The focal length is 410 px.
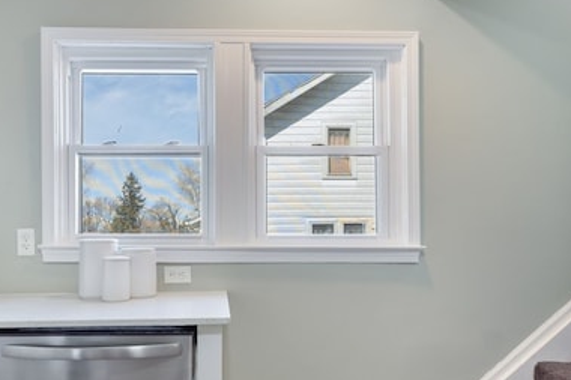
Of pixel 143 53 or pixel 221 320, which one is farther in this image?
pixel 143 53

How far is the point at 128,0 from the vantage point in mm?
1905

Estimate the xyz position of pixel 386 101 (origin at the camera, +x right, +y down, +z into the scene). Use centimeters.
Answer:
(46, -41, 210)

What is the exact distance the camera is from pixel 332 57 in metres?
2.07

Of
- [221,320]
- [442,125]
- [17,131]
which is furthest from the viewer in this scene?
[442,125]

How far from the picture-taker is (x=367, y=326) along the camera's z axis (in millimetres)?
1895

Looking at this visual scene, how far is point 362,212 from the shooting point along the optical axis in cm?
206

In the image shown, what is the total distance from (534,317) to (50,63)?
2.53 meters

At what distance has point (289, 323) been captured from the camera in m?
1.83

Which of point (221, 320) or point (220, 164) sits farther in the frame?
point (220, 164)

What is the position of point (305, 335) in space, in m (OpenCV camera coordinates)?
(0.09, 0.68, 1.84)

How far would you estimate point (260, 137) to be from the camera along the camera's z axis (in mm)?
1988

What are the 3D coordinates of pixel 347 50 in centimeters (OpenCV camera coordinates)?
(27, -64, 205)

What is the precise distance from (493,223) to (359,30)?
109cm

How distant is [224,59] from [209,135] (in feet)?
1.14

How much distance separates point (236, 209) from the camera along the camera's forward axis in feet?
6.11

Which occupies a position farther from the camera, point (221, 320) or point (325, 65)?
point (325, 65)

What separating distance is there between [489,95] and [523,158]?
341 millimetres

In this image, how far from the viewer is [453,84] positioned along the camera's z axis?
2.10 metres

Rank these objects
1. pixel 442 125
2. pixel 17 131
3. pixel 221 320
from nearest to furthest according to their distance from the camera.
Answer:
1. pixel 221 320
2. pixel 17 131
3. pixel 442 125

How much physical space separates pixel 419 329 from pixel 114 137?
1.71 m

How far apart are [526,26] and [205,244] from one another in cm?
184

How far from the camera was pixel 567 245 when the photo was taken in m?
2.12
